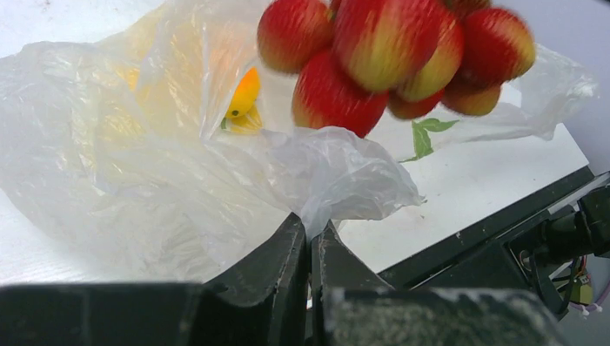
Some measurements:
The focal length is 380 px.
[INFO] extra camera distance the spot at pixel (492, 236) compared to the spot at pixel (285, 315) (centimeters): 46.3
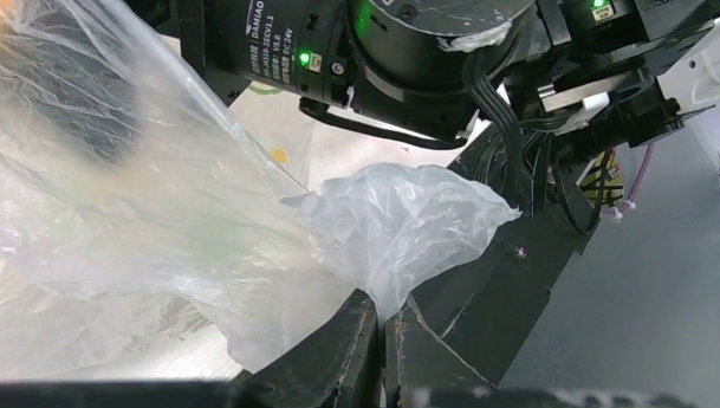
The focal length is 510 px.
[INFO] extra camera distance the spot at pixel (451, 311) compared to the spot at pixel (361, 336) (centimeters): 32.9
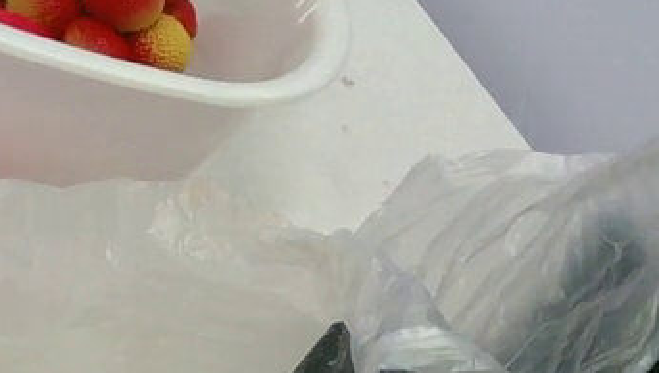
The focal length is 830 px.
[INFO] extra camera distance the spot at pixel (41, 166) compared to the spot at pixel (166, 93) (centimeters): 5.3
